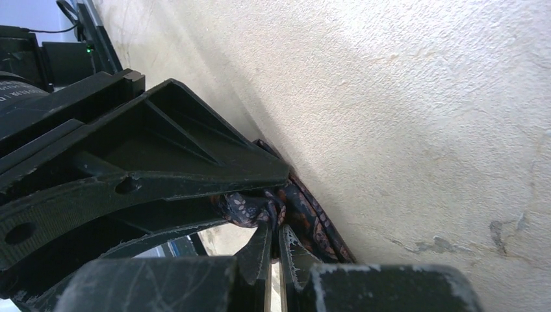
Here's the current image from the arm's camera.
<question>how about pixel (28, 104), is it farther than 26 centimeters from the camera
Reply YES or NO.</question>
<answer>NO</answer>
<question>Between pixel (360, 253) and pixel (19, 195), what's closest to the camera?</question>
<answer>Pixel (19, 195)</answer>
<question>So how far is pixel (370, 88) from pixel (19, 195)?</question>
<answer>Approximately 12.8 centimeters</answer>
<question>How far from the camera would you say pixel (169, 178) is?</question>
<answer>Approximately 11.5 centimeters</answer>
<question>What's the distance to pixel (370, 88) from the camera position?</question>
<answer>Approximately 11.5 centimeters</answer>
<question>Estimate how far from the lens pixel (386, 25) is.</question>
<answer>Approximately 10.4 centimeters</answer>
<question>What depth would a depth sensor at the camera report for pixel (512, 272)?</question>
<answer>Approximately 9.2 centimeters</answer>
